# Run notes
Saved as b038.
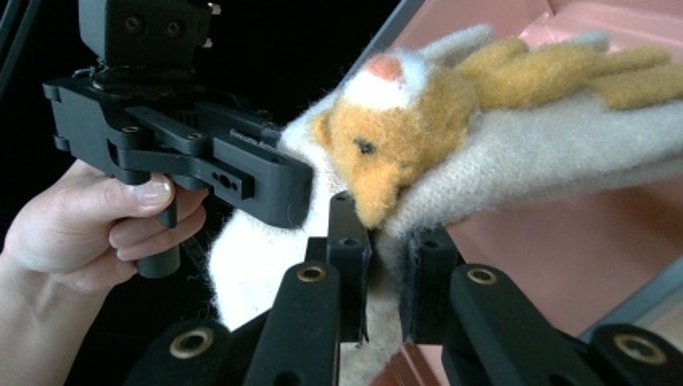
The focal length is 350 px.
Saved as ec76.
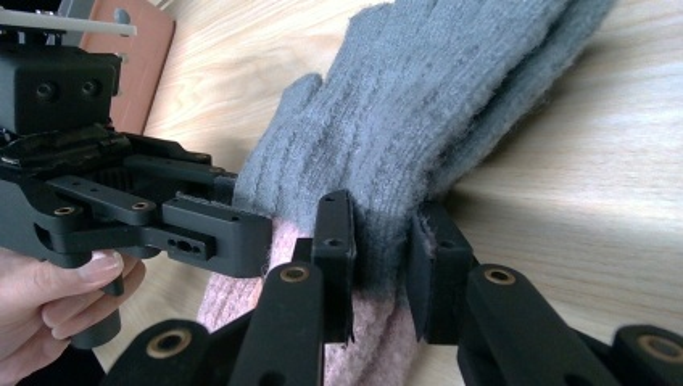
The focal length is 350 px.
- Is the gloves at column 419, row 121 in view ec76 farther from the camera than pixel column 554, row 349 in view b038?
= Yes.
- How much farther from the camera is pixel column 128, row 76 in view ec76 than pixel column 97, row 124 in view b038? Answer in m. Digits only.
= 0.221
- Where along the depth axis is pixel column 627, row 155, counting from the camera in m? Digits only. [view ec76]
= 0.089
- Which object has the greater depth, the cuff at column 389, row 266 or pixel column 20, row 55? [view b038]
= pixel column 20, row 55
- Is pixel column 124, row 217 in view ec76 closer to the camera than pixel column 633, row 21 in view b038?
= Yes.
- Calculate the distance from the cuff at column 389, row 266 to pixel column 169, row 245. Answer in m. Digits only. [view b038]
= 0.155
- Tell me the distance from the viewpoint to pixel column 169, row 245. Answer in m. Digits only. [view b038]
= 0.197
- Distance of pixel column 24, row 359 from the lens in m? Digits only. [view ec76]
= 0.181
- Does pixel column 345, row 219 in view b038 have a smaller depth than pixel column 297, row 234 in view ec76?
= Yes.
